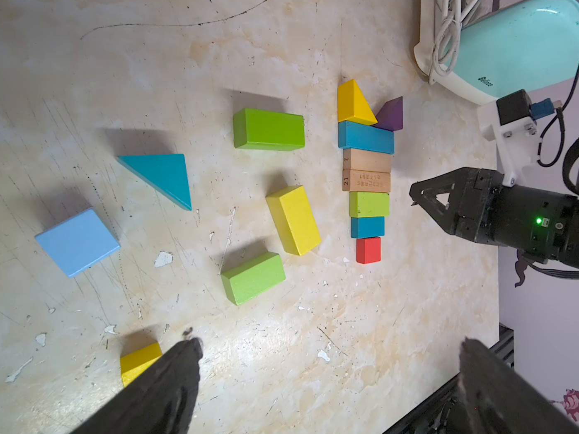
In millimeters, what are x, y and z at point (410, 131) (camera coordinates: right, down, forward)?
(191, -126, 407)

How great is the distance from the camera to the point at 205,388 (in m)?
0.263

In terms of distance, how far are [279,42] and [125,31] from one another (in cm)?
13.8

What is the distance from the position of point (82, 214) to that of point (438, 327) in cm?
50.5

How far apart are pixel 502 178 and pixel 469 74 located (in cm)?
25.6

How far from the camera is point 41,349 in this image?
20.8 centimetres

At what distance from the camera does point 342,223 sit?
34.0cm

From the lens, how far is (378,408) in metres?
0.383

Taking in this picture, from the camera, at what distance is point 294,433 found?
1.027 ft

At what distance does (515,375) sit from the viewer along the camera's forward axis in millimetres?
71

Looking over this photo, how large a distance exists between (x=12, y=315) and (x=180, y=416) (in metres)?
0.171

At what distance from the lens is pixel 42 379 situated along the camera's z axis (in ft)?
0.688

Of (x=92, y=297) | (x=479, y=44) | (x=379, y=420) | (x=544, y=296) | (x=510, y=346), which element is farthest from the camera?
(x=510, y=346)

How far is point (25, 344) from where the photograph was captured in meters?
0.204

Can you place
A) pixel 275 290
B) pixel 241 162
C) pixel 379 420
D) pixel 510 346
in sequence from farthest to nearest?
1. pixel 510 346
2. pixel 379 420
3. pixel 275 290
4. pixel 241 162

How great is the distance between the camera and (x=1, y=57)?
191 mm

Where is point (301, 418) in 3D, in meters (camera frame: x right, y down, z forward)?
(0.016, 0.205, 0.317)

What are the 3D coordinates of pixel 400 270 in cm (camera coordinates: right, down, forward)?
(16.7, 7.4, 40.1)

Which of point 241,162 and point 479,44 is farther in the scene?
point 479,44

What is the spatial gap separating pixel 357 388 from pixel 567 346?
553mm

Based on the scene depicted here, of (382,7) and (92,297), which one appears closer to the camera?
(92,297)

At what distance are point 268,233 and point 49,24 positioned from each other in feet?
0.699

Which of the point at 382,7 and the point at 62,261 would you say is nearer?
the point at 62,261
